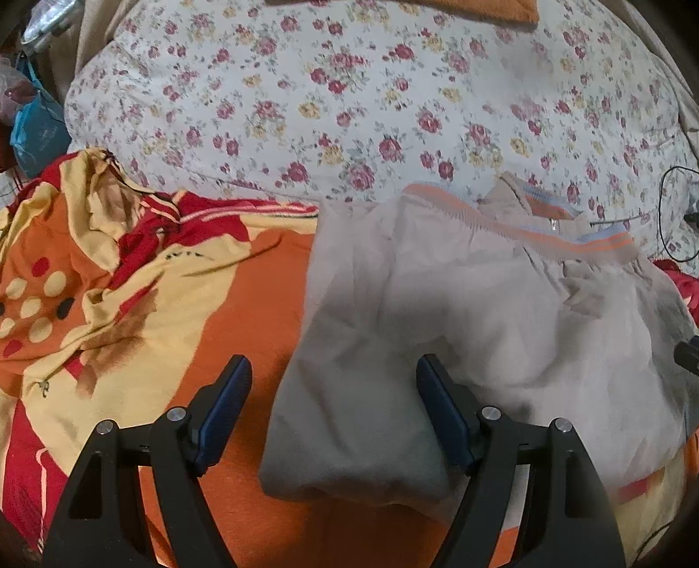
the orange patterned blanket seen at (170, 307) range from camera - 18.2 cm.
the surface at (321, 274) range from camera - 15.2 cm.
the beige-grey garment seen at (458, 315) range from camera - 13.8 cm.
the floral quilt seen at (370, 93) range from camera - 26.3 cm.
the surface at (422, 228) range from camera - 19.3 cm.
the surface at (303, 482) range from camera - 8.0 cm.
